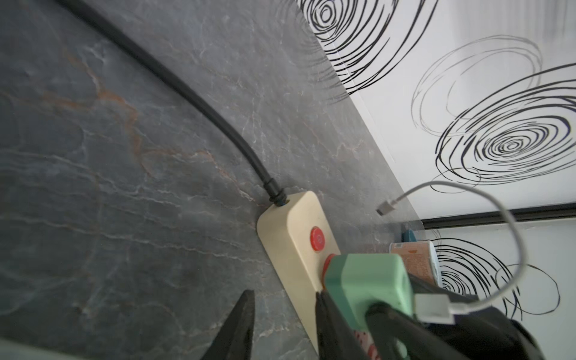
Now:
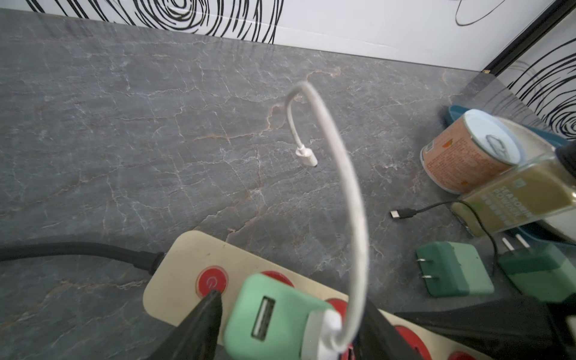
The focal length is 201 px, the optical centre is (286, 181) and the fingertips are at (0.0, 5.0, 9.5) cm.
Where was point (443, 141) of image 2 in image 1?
[409, 248]
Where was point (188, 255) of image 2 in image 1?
[312, 209]
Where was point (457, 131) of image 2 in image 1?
[422, 248]
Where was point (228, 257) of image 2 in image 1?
[326, 229]
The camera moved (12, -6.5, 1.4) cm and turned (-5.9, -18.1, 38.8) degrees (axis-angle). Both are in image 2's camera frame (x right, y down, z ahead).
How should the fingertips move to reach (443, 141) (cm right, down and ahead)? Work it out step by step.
Match in image 1: (409, 248)
Lens distortion: small
Without the rotation = (409, 248) rotated by (5.9, 18.1, -38.8) degrees = (531, 100)
Shift in x = 531 − 443 = 88 px
Pixels from centre = 531 − 286 = 245 px
Depth = (focal length × move right − pixels from centre × move ahead) / shift = (201 × 12 − 245 × 1.4) / 88 = (2412 − 343) / 88 = 2069 / 88 = 23.5 cm
Right of the camera ≈ 18.4 cm
Down from the camera ≈ -4.5 cm
Offset = (right, down, depth) − fingertips = (18.4, -4.5, 23.5) − (0.0, 5.0, 9.5) = (18.4, -9.5, 14.0) cm
Between the fingers? no
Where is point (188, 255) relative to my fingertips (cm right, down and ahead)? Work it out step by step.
Match in image 1: (312, 209)
Lens distortion: small
Without the rotation = (312, 209) rotated by (5.9, 18.1, -38.8) degrees = (383, 144)
Shift in x = 383 − 188 = 195 px
Pixels from centre = 383 − 286 = 97 px
Depth = (focal length × move right − pixels from centre × move ahead) / shift = (201 × 12 − 97 × 1.4) / 195 = (2412 − 135.8) / 195 = 2276.2 / 195 = 11.7 cm
Right of the camera ≈ -5.6 cm
Down from the camera ≈ 4.0 cm
Offset = (right, down, depth) − fingertips = (-5.6, 4.0, 11.7) − (0.0, 5.0, 9.5) = (-5.6, -1.0, 2.2) cm
Between the fingers? no
